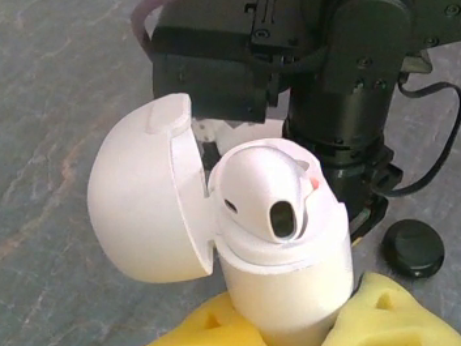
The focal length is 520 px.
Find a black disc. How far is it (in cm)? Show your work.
Pixel: (413, 246)
Endpoints: (381, 248), (444, 248)
Size in pixels = 444 − 381 = 63 px
True size ≈ 5.0 cm
Depth = focal length × true size / size in pixels = 520 × 5.0 / 63 = 41.3 cm
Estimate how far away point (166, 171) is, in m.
0.07
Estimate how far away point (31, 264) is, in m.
0.38
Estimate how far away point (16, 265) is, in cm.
37.5
